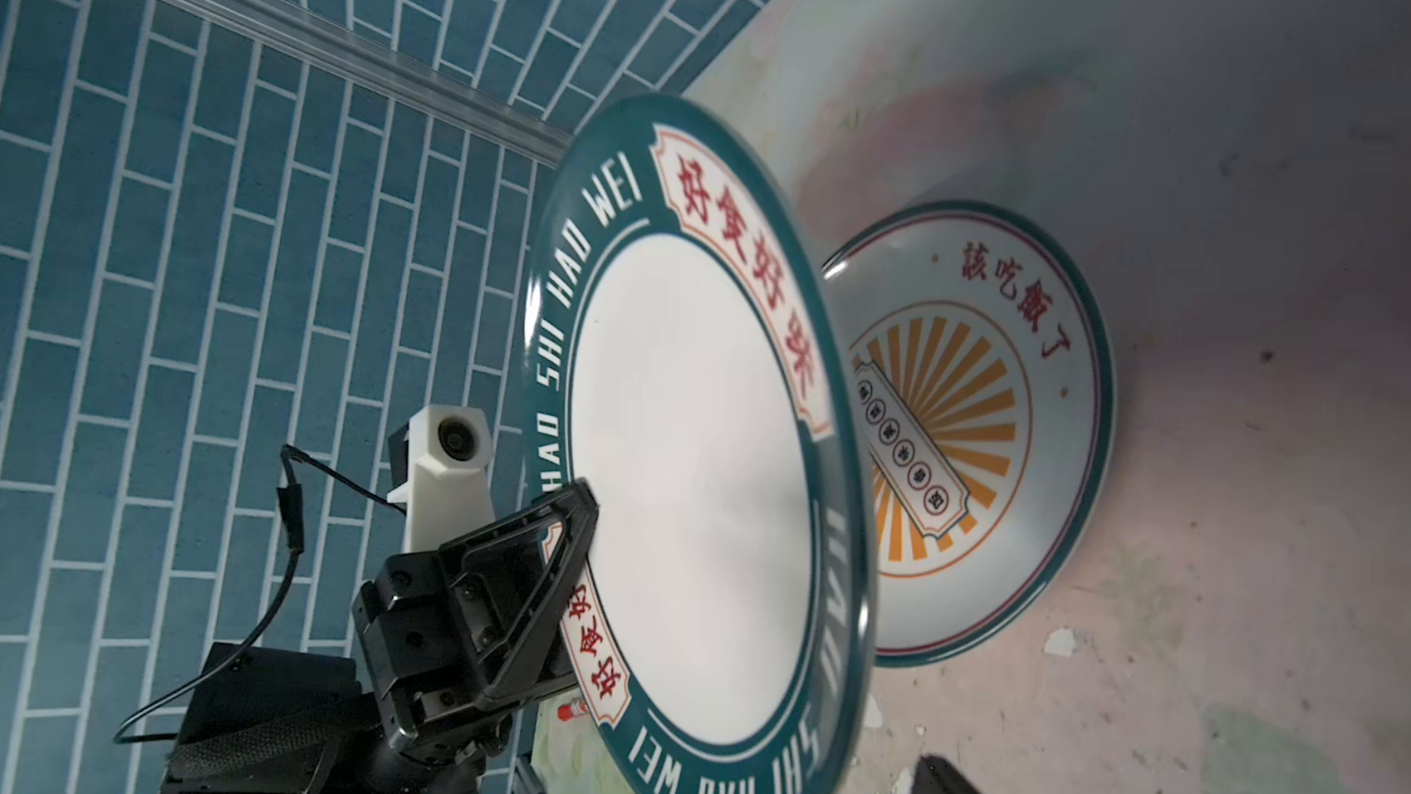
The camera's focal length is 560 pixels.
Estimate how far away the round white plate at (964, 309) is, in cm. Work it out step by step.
Real span ≈ 18.3 cm
Opposite edges: (952, 203), (1009, 620)
Apparent span = sqrt((1009 - 952)^2 + (620 - 203)^2) = 421 px
Distance = focal length * real span / apparent span = 560 * 18.3 / 421 = 24.3 cm
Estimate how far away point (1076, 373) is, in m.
0.217
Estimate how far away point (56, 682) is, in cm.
51.3
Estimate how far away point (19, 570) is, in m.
0.499
